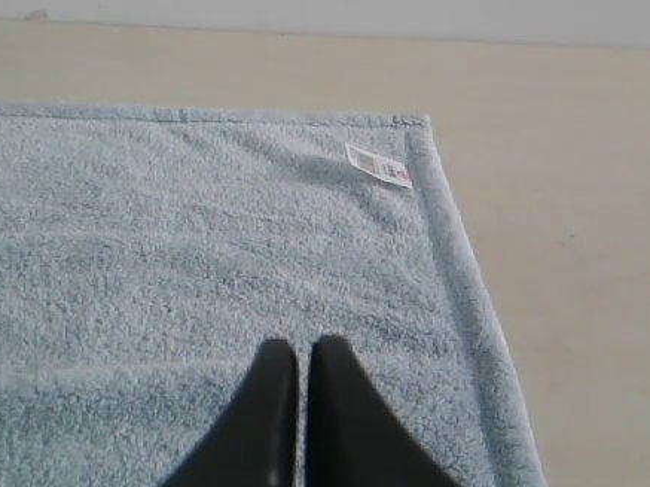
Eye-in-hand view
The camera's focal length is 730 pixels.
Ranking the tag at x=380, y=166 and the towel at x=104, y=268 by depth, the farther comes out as the tag.
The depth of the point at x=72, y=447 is 30.2 centimeters.
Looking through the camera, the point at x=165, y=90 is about 55.3 centimeters away.
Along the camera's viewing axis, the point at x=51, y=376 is 32.7 centimeters out.
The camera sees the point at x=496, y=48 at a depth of 65.8 centimeters.
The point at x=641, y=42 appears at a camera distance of 67.1 centimeters.
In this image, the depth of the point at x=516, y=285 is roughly 40.4 centimeters.
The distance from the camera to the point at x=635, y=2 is 64.4 centimeters.
